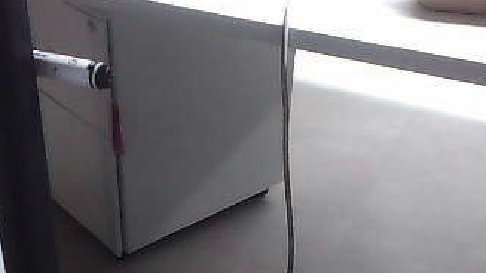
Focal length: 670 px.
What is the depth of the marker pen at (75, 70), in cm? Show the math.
Real size ≈ 4.9 cm
Endpoints: (35, 63), (112, 78)
Size in pixels = √((112 - 35)² + (78 - 63)²) = 78 px
Distance from the camera = focal length · real size / size in pixels = 670 · 4.9 / 78 = 42.1 cm
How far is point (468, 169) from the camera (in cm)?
194.9
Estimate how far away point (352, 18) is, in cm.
80.6
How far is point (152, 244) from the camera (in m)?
1.628
